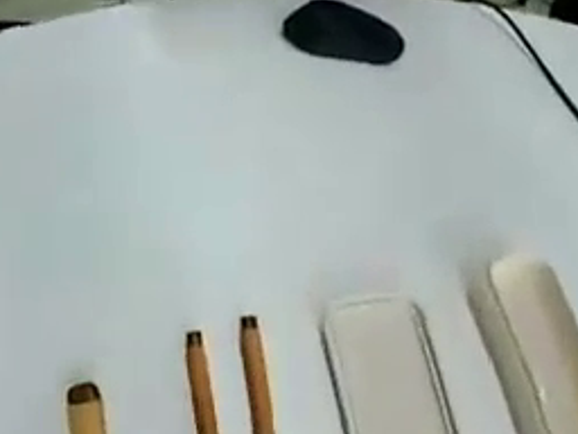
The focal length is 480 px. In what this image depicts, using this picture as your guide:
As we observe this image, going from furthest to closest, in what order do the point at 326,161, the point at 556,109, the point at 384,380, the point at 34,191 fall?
the point at 556,109, the point at 326,161, the point at 34,191, the point at 384,380

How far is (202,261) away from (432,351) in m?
0.128

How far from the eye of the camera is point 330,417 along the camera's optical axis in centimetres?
20.2

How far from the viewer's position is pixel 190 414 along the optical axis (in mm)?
191

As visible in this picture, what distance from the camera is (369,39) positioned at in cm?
38.4

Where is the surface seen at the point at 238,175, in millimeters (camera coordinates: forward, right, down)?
(283, -30, -25)

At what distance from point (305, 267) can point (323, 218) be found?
0.037 meters

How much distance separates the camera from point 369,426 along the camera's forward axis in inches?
7.92

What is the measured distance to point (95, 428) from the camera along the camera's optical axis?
0.174 m

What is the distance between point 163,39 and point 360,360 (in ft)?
0.974

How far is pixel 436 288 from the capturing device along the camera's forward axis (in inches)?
10.07

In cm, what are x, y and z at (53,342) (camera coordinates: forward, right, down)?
(20.0, -11.1, 5.8)

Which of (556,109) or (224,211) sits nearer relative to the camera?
(224,211)

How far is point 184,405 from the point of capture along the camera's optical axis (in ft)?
0.635

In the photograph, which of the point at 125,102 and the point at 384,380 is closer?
the point at 384,380

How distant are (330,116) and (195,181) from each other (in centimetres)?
11.4

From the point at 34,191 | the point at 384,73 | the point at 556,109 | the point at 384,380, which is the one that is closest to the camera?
the point at 384,380

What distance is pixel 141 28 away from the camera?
0.382 metres

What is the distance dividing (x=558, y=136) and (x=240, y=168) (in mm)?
300

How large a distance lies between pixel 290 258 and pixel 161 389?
0.315 ft

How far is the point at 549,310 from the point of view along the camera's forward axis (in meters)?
0.244

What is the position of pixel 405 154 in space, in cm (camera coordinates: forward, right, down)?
(32.0, 8.0, -4.4)

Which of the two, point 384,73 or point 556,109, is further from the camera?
point 556,109
